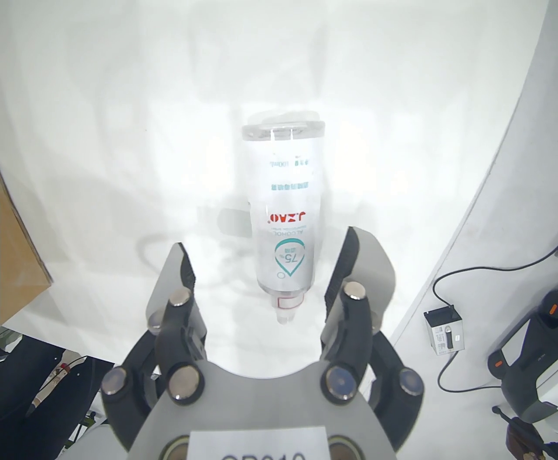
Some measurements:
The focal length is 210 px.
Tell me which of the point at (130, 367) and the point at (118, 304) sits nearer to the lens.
the point at (130, 367)
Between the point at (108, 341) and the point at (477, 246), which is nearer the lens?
the point at (108, 341)
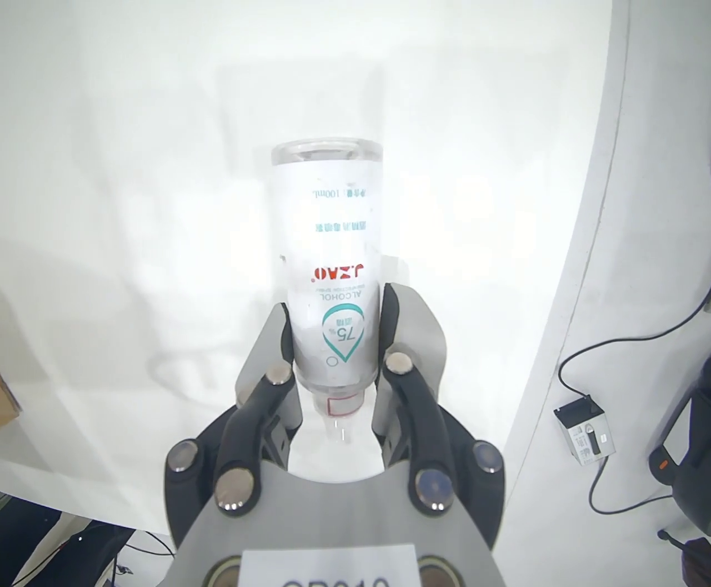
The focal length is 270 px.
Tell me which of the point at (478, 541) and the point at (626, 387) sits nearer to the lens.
the point at (478, 541)
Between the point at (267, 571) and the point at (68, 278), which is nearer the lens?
the point at (267, 571)
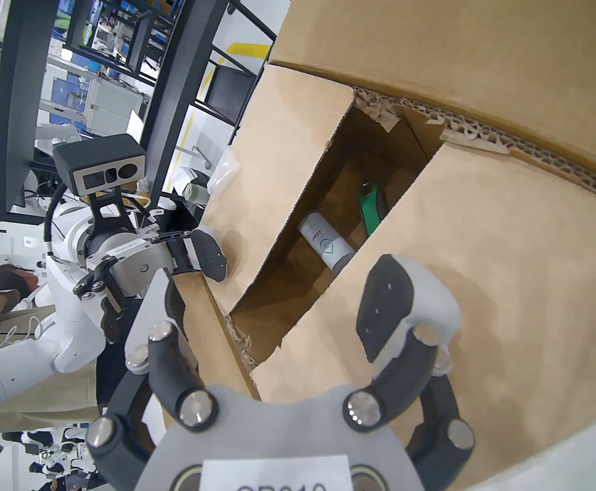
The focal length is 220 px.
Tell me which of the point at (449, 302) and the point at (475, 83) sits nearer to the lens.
the point at (449, 302)
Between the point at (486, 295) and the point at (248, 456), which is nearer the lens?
the point at (248, 456)
